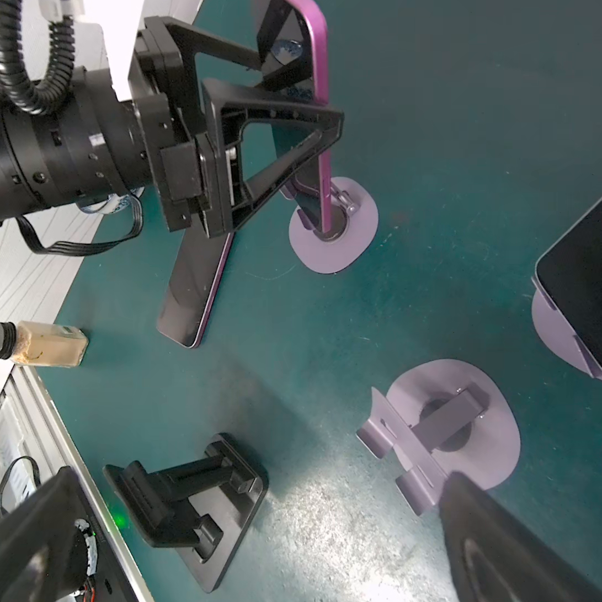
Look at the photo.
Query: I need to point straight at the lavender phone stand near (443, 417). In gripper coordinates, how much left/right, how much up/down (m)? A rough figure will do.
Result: 0.12 right / 0.09 down
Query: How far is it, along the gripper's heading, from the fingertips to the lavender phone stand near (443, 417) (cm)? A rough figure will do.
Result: 12
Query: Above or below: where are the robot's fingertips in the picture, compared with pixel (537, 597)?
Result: above
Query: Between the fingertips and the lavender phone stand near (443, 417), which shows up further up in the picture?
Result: the lavender phone stand near (443, 417)
